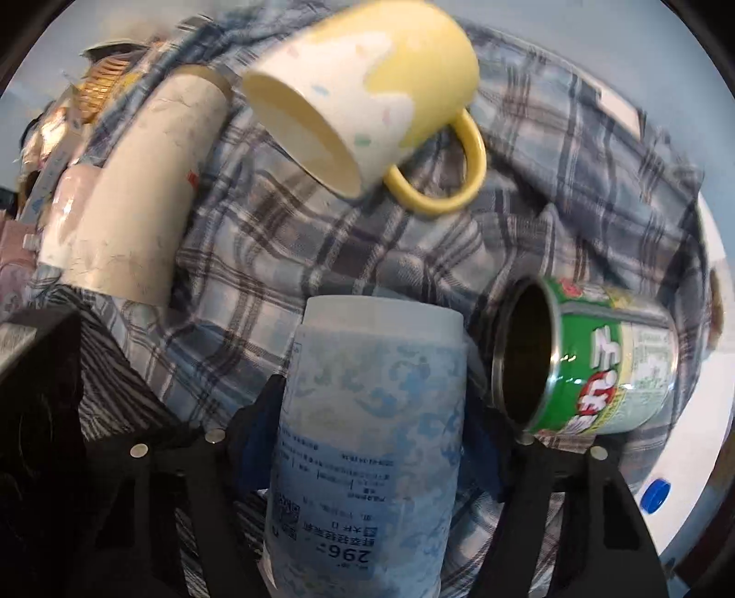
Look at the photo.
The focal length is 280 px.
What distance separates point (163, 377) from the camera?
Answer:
About 6.5 inches.
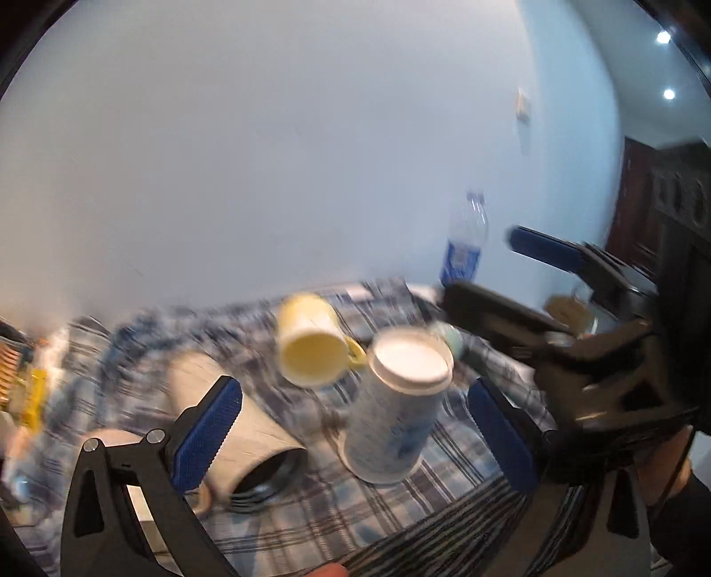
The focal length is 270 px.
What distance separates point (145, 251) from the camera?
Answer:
About 13.1 inches.
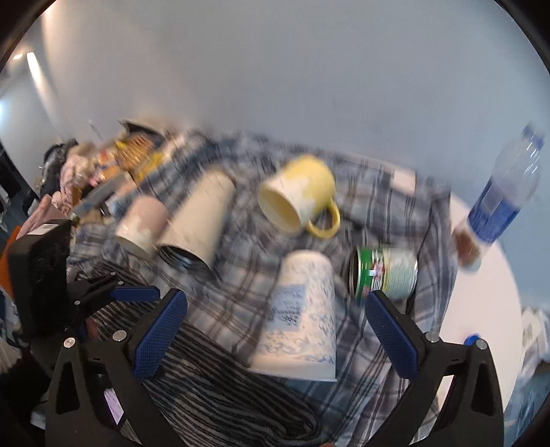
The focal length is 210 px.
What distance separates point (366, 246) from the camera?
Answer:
About 10.5 inches.
